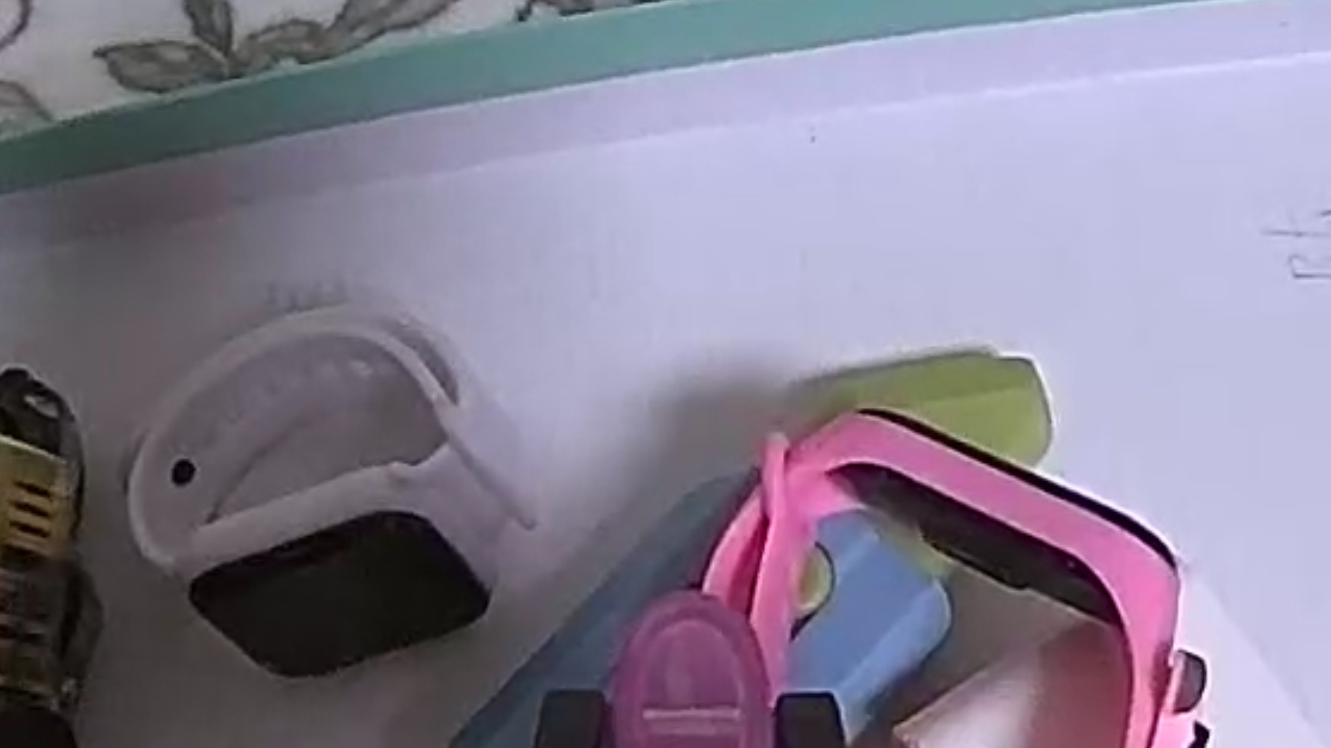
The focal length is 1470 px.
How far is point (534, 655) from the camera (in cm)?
19.6
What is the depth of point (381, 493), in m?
0.184
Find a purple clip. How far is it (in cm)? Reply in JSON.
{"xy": [689, 708], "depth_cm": 10.9}
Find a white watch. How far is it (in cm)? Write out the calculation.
Pixel: (330, 503)
Endpoints: (189, 601), (472, 392)
Size in pixels = √((472 − 189)² + (601 − 392)²) = 352 px
True size ≈ 4.8 cm
Depth = focal length × true size ÷ size in pixels = 1470 × 4.8 ÷ 352 = 20.0 cm
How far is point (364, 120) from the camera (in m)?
0.233
